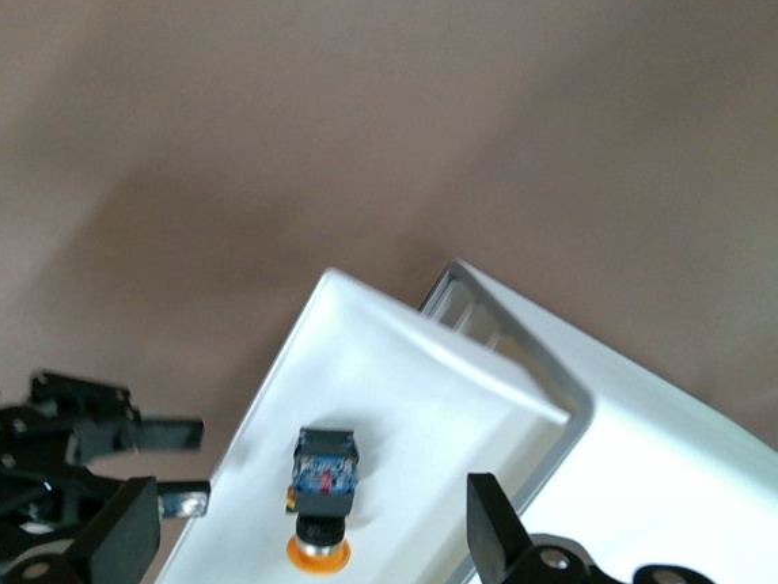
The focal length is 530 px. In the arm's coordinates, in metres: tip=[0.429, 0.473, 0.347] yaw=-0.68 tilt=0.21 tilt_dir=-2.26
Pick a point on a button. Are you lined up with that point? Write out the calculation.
Button: at (321, 497)
Spot straight below the gripper: (324, 326)
Offset right in the image ≈ -0.004 m
Offset up in the image ≈ -0.094 m
Image right, in the arm's axes = (cos(yaw), sin(yaw)) = (cos(-0.68), sin(-0.68)) = (0.778, -0.629)
Image up, in the arm's axes = (-sin(yaw), cos(yaw)) = (0.629, 0.778)
Move = offset right · image right + offset up · image up = -0.004 · (0.778, -0.629) + (-0.094) · (0.629, 0.778) = (-0.062, -0.071) m
New position = tip + move = (0.429, 0.473) + (-0.062, -0.071) = (0.367, 0.402) m
Distance to move = √((-0.062)² + (-0.071)²) = 0.094 m
Lined up (within 0.02 m)? 0.094 ≥ 0.02, so no
